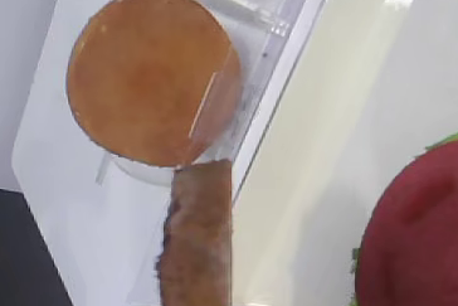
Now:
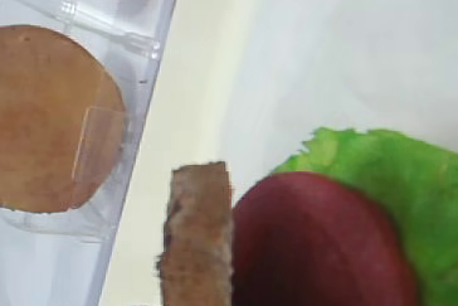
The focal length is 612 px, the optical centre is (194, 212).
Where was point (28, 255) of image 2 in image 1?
[98, 210]
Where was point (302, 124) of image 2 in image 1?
[457, 103]
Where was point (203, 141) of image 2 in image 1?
[336, 113]
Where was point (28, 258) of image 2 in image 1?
[98, 213]
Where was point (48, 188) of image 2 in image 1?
[165, 143]
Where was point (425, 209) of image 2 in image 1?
out of view
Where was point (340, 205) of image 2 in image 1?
out of view
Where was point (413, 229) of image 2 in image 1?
out of view
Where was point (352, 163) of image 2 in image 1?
out of view
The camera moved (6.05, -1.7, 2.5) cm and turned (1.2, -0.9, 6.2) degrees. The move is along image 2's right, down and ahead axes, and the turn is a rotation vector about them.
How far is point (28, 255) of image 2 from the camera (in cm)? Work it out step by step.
In image 1: (98, 210)
Lens distortion: small
Corrected for the turn = (98, 210) rotated by (-1.2, 0.9, -6.2) degrees = (109, 233)
Parallax in x = 109 - 28 = 81 px
Pixels from centre = 109 - 194 = -85 px
Depth = (focal length × move right - pixels from centre × move ahead) / parallax = (612 × 6.05 - (-85) × 2.5) / 81 = (3702.6 - (-212.5)) / 81 = 3915.1 / 81 = 48.3 cm
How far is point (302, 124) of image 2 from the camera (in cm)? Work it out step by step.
In image 1: (457, 103)
Lens distortion: small
Corrected for the turn = (457, 103) rotated by (-1.2, 0.9, -6.2) degrees = (455, 87)
Parallax in x = 455 - 302 = 153 px
Pixels from centre = 455 - 194 = 261 px
Depth = (focal length × move right - pixels from centre × move ahead) / parallax = (612 × 6.05 - 261 × 2.5) / 153 = (3702.6 - 652.5) / 153 = 3050.1 / 153 = 19.9 cm
